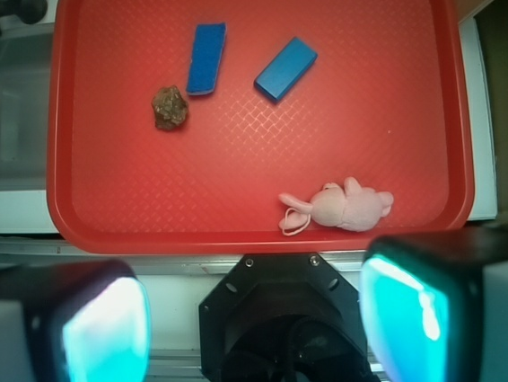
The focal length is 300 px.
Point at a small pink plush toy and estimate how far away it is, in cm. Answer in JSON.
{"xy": [344, 207], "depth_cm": 26.6}
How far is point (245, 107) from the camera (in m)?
0.293
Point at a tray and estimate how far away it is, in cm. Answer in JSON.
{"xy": [254, 229], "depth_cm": 28.4}
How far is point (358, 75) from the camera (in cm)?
29.6
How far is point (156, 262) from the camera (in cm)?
28.3
